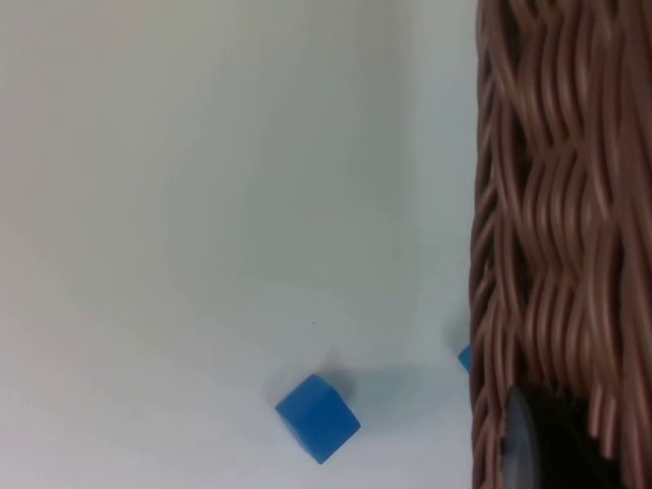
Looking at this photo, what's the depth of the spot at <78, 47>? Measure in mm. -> Roughly 295 millimeters from the viewpoint.
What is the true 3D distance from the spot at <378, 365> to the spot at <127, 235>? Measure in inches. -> Somewhere around 6.3 inches.
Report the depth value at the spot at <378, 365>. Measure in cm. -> About 36.8 centimeters.
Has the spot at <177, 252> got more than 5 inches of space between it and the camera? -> yep
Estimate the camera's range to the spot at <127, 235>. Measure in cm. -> I'd estimate 30.8 centimeters.
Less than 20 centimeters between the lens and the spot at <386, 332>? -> nope
